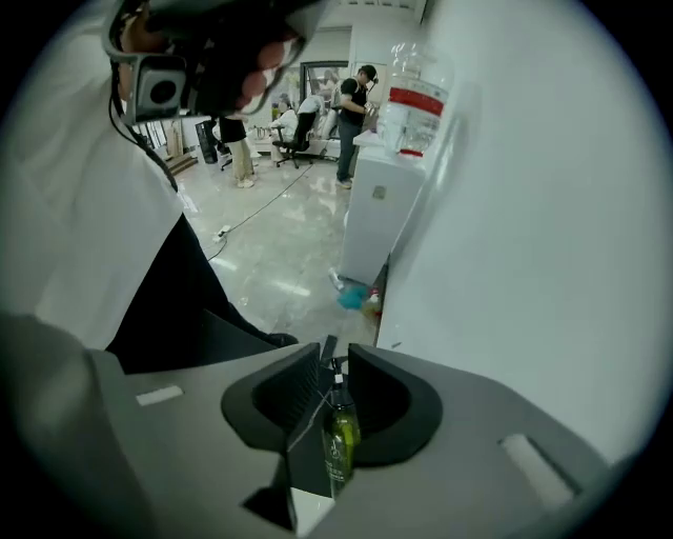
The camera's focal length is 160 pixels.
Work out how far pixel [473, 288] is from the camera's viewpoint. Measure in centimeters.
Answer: 27.3 cm
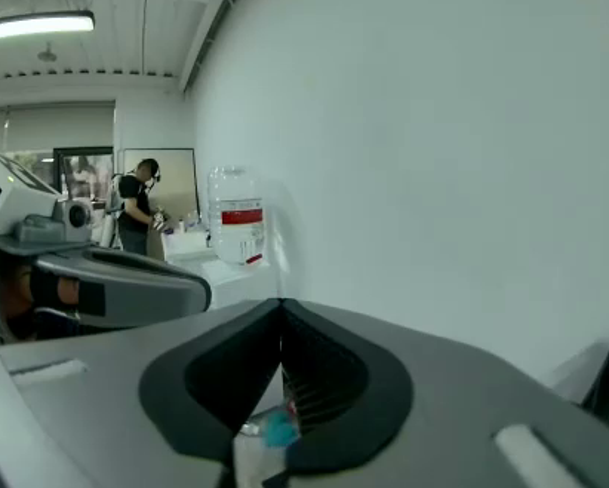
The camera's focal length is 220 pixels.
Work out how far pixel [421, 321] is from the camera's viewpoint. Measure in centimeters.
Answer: 59.8 cm
